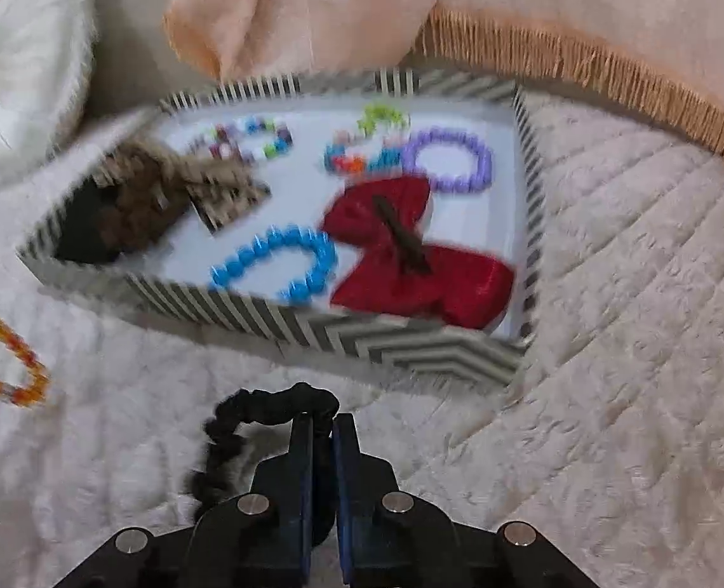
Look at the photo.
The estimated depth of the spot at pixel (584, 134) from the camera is 26.6 cm.
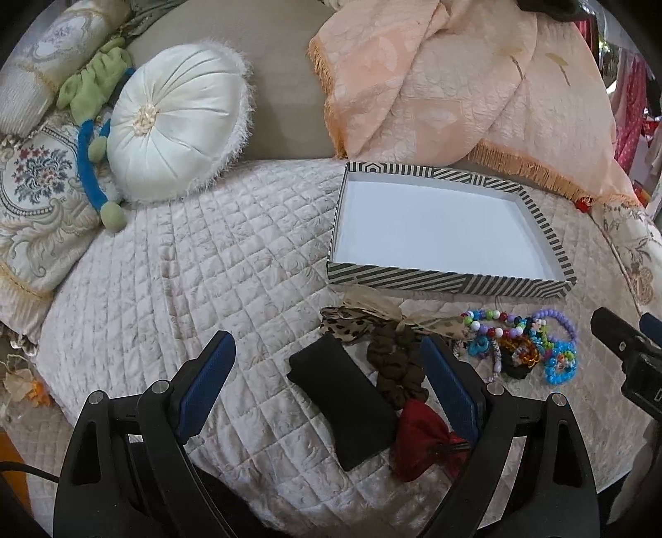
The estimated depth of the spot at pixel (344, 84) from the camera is 36.6 cm.
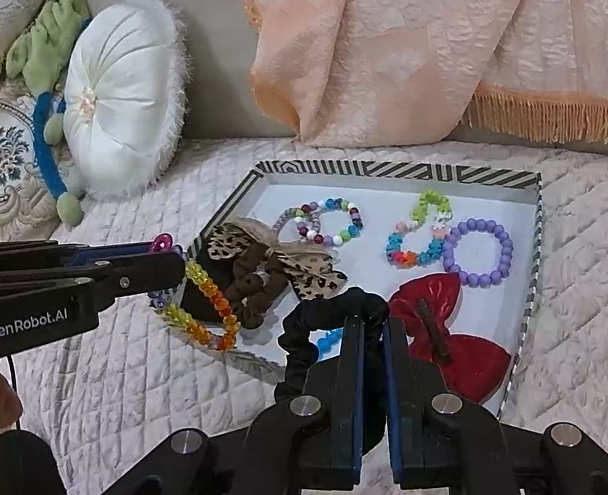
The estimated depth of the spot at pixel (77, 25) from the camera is 71.1 cm.
